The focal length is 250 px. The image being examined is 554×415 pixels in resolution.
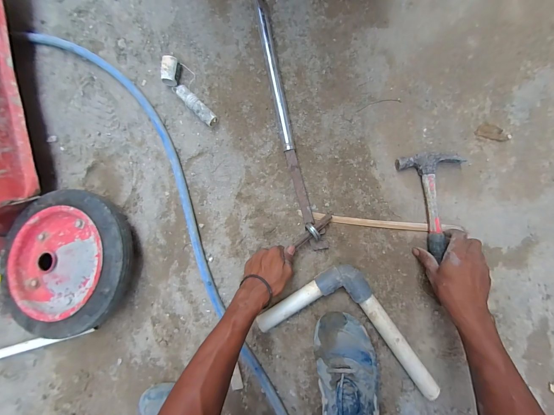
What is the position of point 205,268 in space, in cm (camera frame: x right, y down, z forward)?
(-14.8, 12.6, 52.0)

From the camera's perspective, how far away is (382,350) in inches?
18.85

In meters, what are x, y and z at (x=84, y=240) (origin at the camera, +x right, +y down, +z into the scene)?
(-0.396, 0.067, 0.517)

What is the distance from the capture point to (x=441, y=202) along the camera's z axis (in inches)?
18.83

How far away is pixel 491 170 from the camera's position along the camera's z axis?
466mm

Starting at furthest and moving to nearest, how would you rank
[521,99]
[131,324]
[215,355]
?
[131,324], [521,99], [215,355]

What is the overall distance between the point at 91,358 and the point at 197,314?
0.273 m

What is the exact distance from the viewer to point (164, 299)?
1.778ft

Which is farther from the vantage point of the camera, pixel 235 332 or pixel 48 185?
pixel 48 185

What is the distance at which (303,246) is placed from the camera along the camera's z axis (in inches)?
20.17

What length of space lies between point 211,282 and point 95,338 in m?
0.311

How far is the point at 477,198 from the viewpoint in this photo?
46.6 cm

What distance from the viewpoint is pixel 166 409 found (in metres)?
0.296

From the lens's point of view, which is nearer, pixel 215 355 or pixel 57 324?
pixel 215 355

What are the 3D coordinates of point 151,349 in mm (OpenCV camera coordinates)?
(-269, 304, 539)

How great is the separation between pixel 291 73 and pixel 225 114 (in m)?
0.163

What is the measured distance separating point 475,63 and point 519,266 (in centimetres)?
38.3

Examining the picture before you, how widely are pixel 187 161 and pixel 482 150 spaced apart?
58.4 cm

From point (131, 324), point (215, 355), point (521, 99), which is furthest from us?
point (131, 324)

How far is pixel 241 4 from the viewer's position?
1.762ft

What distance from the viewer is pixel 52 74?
0.583m

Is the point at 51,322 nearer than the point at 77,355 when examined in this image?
Yes

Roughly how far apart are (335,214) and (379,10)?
417 mm
